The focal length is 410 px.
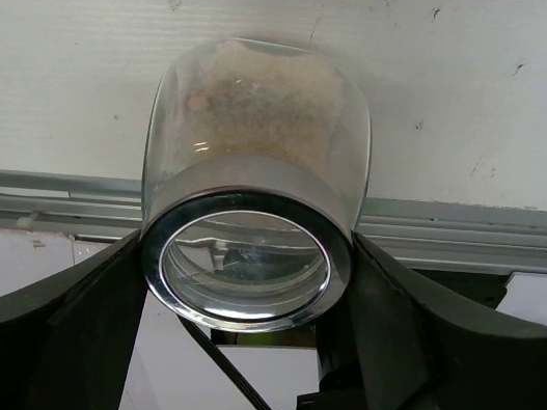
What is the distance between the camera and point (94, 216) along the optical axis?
0.832ft

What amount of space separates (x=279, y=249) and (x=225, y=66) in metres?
0.087

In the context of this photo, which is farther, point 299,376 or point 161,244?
point 299,376

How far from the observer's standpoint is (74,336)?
0.294 feet

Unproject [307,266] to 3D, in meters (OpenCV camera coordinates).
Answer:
(0.011, 0.021, 0.138)

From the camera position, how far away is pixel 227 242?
0.453ft

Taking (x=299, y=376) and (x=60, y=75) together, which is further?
(x=299, y=376)

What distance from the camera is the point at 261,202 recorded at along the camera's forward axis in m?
0.115

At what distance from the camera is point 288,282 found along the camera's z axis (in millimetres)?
142

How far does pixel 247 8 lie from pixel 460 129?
4.84 inches

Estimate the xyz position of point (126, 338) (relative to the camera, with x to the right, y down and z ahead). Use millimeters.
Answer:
(-44, 40, 121)

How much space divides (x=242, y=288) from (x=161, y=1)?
126 millimetres

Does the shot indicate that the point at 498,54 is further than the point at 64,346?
Yes

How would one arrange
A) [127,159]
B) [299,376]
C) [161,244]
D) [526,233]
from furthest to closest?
[299,376]
[526,233]
[127,159]
[161,244]

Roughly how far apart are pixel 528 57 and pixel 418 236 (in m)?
0.119

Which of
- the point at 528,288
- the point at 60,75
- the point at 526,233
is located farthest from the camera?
the point at 528,288

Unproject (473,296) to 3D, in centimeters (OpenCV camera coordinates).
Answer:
(14.0, 6.4, 28.7)

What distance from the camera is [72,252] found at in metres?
0.269

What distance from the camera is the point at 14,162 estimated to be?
0.227 m

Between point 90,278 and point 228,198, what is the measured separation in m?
0.041

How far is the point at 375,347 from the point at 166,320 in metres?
0.243

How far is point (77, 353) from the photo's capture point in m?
0.091

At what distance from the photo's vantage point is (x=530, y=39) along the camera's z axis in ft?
0.593
